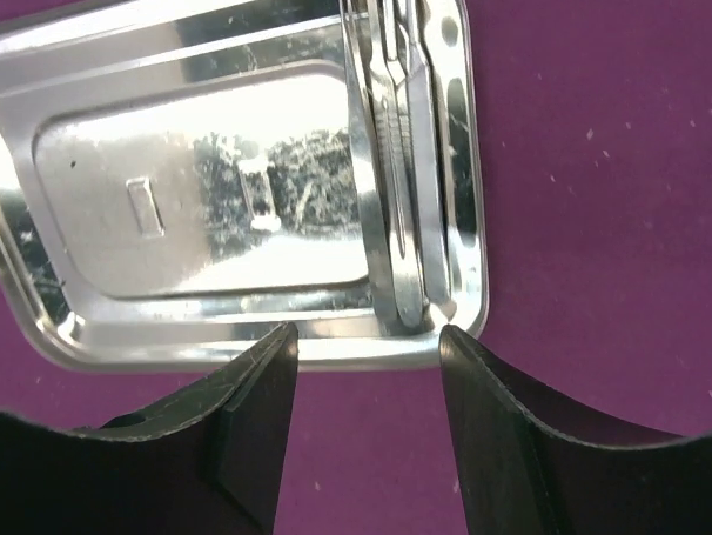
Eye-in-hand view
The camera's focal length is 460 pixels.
How far away does the surface at (267,378) sit from the point where this was shot?
[A] 6 cm [B] 11 cm

B

How far away does the surface at (617,388) sit from the point where this was shot?
[A] 36 cm [B] 19 cm

B

How far away does the surface at (510,307) sit from the point where this was shot?
[A] 19 cm [B] 12 cm [C] 7 cm

A

